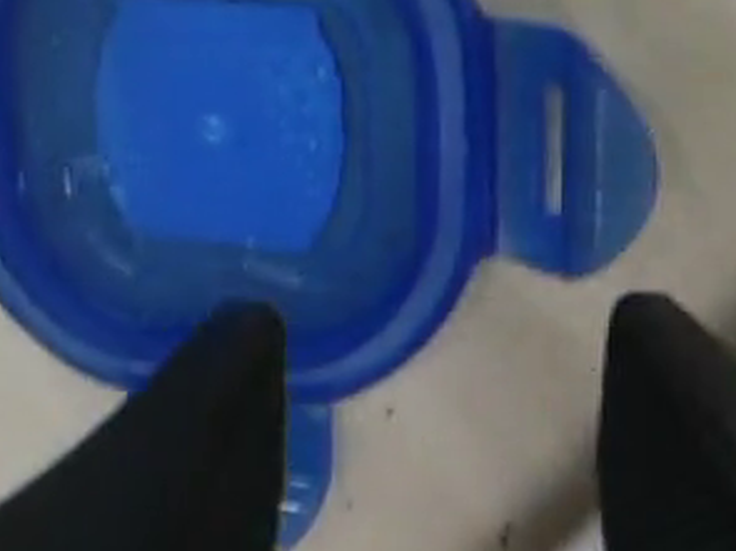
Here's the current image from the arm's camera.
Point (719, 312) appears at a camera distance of 18 centimeters.
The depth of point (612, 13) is 17 centimeters.
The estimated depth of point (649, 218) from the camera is 18 centimeters.
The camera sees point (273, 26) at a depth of 18 centimeters.
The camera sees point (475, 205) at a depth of 18 centimeters.
